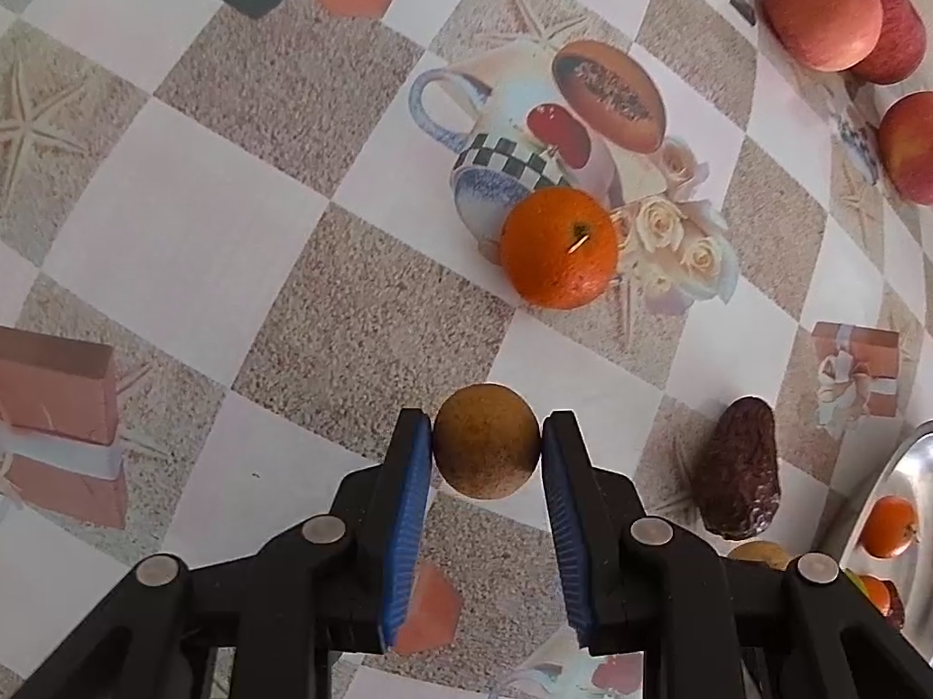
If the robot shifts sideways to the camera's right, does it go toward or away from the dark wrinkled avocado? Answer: toward
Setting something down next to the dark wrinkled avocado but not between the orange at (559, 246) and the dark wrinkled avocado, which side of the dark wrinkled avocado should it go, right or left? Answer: right
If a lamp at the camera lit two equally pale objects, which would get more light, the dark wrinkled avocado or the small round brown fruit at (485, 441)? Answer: the small round brown fruit
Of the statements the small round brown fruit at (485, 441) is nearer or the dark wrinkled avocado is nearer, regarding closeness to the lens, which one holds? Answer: the small round brown fruit is nearer
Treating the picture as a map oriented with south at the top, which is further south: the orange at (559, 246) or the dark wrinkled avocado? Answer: the orange
